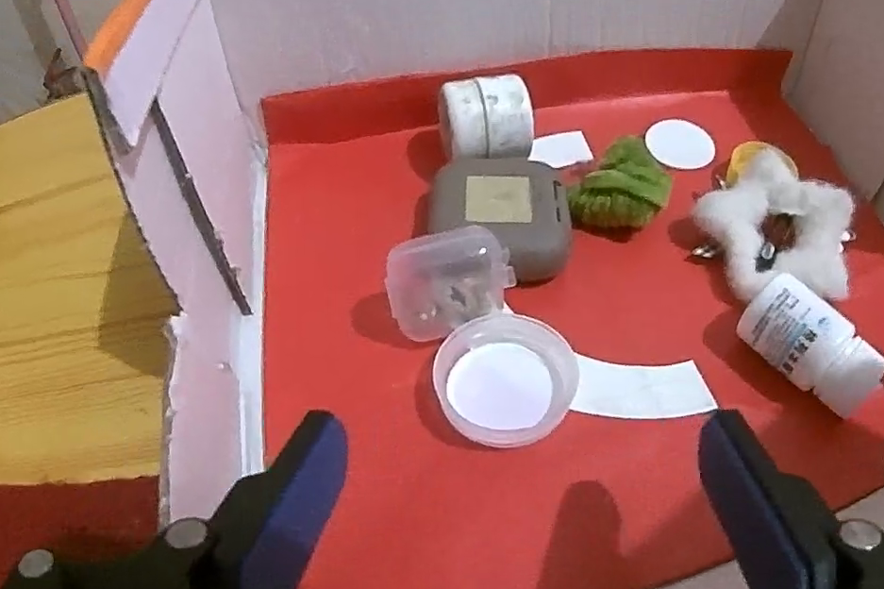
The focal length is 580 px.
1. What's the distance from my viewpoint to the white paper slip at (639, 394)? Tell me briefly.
Somewhere near 6.7 in.
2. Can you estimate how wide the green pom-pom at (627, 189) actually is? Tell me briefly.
About 1.4 in.
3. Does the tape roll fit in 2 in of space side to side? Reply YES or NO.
YES.
